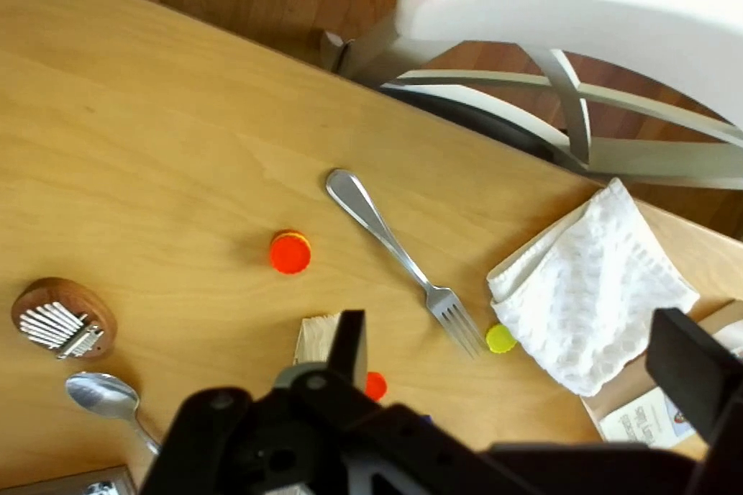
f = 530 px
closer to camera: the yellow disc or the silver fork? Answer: The silver fork sits closer.
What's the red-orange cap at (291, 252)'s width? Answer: 31 millimeters
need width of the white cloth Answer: Around 152 millimeters, I'd say.
